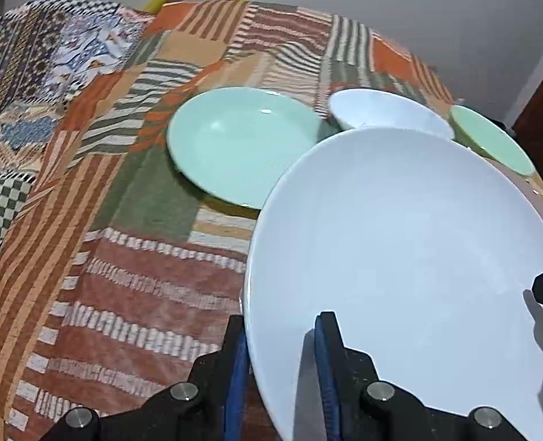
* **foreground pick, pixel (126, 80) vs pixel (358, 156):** pixel (358, 156)
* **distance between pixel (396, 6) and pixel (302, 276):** 69.1 inches
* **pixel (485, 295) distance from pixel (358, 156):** 4.0 inches
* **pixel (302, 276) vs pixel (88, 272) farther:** pixel (88, 272)
